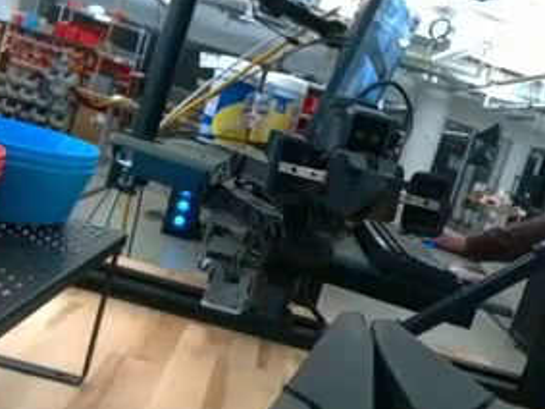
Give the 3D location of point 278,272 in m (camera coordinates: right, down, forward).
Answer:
(0.009, 0.086, 0.782)

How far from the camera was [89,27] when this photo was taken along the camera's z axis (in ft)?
13.672

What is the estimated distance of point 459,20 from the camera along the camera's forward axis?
13.895 ft

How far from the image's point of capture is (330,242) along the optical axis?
2.611 ft

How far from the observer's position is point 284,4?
118.5cm

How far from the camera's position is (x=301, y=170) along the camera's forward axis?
732 millimetres

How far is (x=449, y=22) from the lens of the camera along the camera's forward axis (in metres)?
4.206

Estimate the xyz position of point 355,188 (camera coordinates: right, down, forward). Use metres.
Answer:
(0.094, -0.018, 0.699)

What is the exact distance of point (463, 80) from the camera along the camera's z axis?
164.66 inches

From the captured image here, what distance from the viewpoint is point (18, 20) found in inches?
159.17

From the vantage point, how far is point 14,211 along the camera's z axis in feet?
1.480
